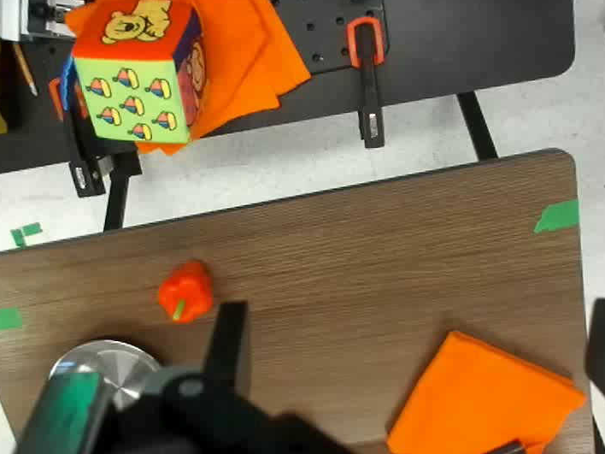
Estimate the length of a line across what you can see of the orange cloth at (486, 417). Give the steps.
Real size ≈ 16.0 cm
Endpoints: (412, 386), (549, 444)
Size in pixels = √((549 − 412)² + (444 − 386)²) = 149 px
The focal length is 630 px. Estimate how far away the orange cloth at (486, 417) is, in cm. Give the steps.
Depth = focal length × real size ÷ size in pixels = 630 × 16.0 ÷ 149 = 67.7 cm
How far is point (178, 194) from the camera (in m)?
1.334
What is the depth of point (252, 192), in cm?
132.5
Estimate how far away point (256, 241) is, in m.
0.620
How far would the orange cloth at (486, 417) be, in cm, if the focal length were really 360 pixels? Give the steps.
Depth = focal length × real size ÷ size in pixels = 360 × 16.0 ÷ 149 = 38.7 cm
